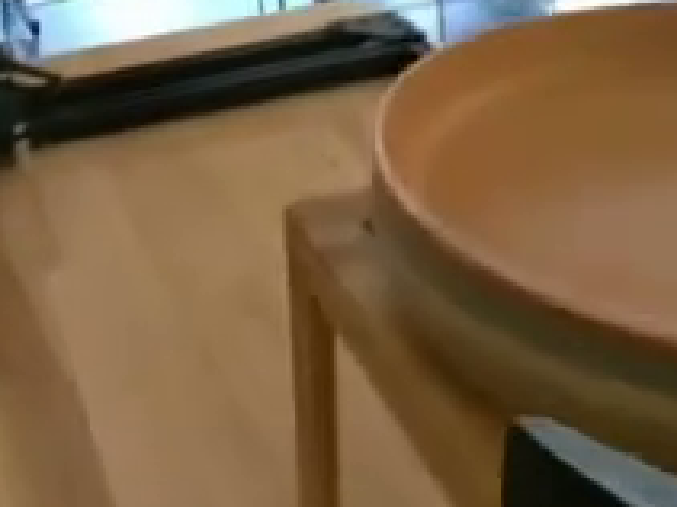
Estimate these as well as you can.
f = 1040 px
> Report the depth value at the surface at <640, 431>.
210 millimeters
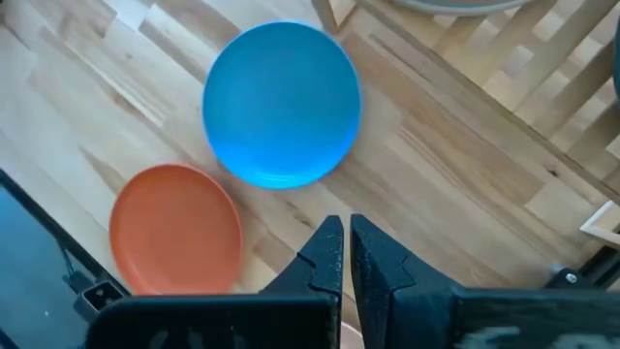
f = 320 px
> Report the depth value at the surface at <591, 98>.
191 millimeters
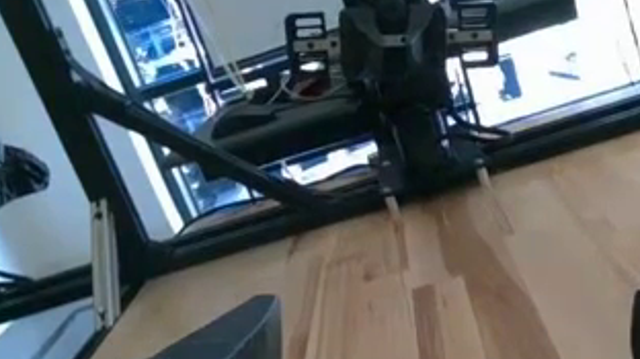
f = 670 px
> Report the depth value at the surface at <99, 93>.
776 millimeters
